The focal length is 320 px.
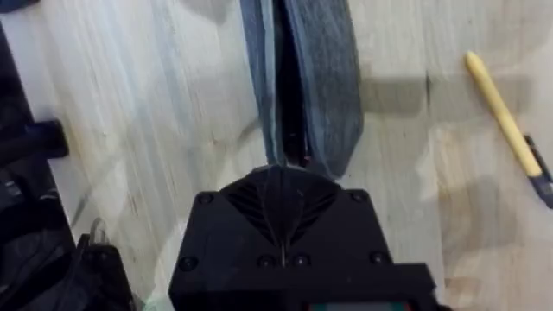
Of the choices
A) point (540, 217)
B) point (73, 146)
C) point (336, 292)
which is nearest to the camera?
point (336, 292)

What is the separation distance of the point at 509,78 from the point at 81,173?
45.9 centimetres

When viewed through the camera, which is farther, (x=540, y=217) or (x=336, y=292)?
(x=540, y=217)

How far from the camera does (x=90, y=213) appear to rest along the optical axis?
40.3 cm

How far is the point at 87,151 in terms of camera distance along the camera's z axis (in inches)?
14.98

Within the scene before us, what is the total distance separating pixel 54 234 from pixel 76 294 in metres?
1.302

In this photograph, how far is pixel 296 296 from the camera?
100 millimetres

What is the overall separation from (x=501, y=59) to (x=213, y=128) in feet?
0.861

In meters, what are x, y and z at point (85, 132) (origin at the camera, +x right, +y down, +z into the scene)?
(-0.232, -0.022, 0.375)

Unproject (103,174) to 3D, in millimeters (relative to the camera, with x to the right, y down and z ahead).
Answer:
(-214, 28, 383)

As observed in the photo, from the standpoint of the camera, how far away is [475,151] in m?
0.270

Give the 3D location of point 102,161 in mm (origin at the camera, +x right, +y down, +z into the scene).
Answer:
(-213, 12, 378)

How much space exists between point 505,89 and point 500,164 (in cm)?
6.3

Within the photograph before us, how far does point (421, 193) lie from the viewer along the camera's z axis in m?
0.290

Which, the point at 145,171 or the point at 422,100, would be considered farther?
the point at 145,171

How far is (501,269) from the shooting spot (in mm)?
286

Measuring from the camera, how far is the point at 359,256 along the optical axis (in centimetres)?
12.0

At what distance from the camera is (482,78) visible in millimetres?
250

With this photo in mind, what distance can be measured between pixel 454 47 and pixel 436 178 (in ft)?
0.369

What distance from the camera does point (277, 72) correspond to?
0.213 metres

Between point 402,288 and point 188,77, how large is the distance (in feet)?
0.943

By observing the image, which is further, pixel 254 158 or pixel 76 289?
pixel 76 289

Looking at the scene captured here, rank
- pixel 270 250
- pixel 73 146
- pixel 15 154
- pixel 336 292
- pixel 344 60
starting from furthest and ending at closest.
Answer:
pixel 73 146 → pixel 15 154 → pixel 344 60 → pixel 270 250 → pixel 336 292
